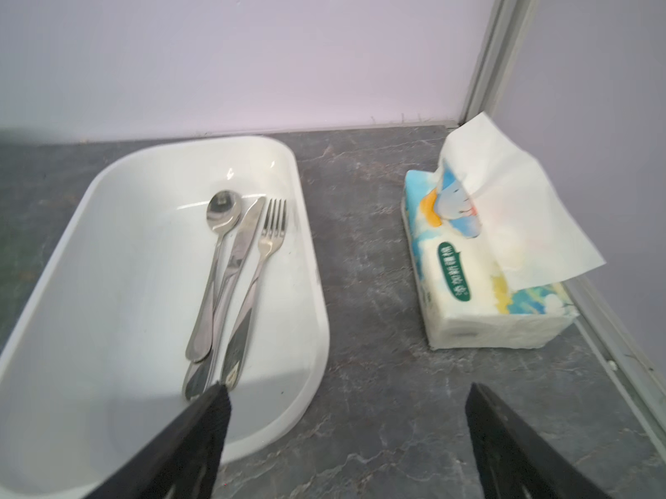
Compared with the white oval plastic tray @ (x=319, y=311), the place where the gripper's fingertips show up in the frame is lower.
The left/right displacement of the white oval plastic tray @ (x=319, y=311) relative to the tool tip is 0.5 in to the left.
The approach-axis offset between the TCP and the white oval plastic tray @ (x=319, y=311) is 2.6 in.
